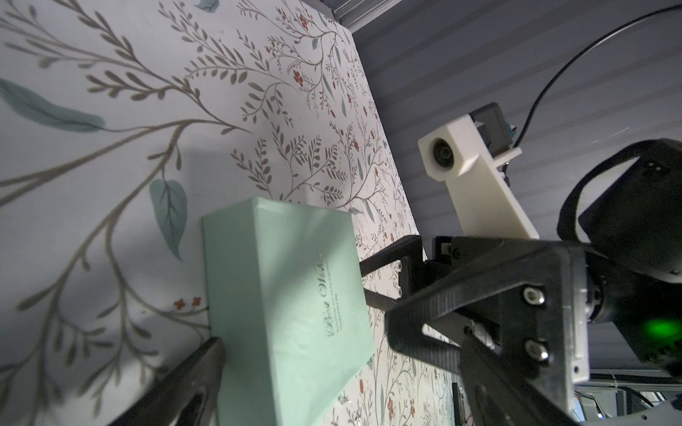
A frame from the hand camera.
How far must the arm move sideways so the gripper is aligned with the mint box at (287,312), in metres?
Left: 0.021m
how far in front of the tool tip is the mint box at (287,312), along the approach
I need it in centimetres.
~0.7cm
